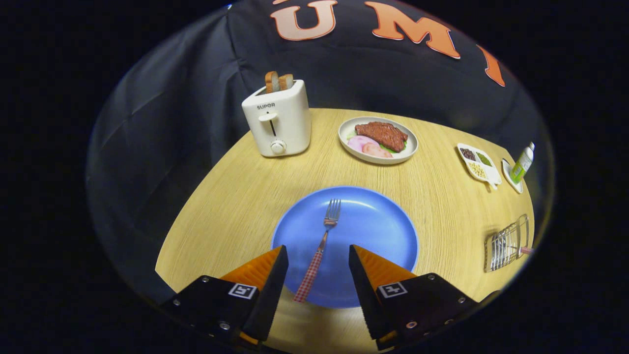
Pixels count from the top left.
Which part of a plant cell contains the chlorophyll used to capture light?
The chloroplasts contain the chlorophyll.
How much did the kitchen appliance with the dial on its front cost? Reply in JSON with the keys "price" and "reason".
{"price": null, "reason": "The photo doesn't show what the appliance cost, so I can't tell."}
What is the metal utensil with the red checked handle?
It is a fork.
I'm trying to figure out how much farther back the fork near x=315, y=263 is than point x=220, y=280. Any idea in cm? No need to be exact. Write numbers in words.
Eleven centimetres.
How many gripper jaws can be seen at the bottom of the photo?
There are two gripper jaws.
Which is the more distant of the toaster near x=277, y=120 and the blue plate near x=378, y=221?
The toaster.
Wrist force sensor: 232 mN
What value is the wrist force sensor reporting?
The wrist force sensor is reporting 232 mN.
